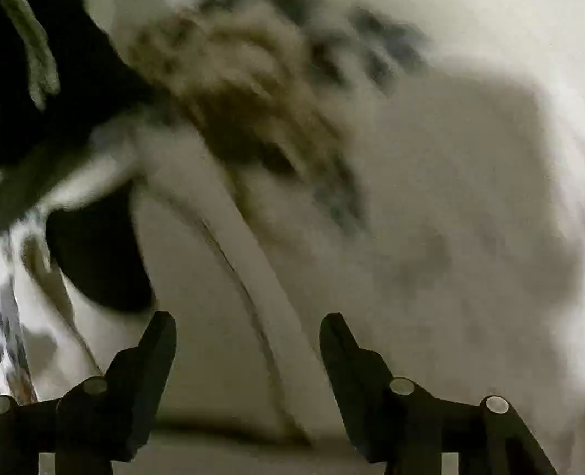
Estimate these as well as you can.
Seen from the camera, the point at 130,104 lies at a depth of 21 centimetres.
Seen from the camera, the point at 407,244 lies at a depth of 16 centimetres.
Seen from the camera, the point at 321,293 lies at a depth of 17 centimetres.
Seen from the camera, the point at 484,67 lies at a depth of 14 centimetres.
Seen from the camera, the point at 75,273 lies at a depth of 23 centimetres.
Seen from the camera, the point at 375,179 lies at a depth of 16 centimetres.
